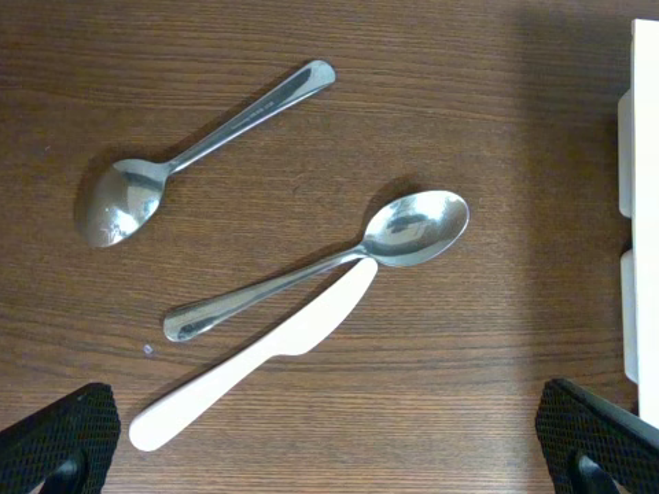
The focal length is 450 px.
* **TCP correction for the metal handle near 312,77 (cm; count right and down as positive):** -1.1, -4.5
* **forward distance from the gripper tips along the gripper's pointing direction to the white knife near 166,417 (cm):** 11.8
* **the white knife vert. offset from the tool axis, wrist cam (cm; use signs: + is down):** 13.0
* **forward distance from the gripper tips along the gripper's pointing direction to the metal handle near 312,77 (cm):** 23.6
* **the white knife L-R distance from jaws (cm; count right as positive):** -9.5
